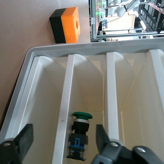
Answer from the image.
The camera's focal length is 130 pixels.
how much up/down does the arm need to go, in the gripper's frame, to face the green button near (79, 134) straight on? down by 0.031 meters
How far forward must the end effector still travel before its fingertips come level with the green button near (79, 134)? 0.060 meters
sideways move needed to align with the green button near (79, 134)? right by 0.022 meters
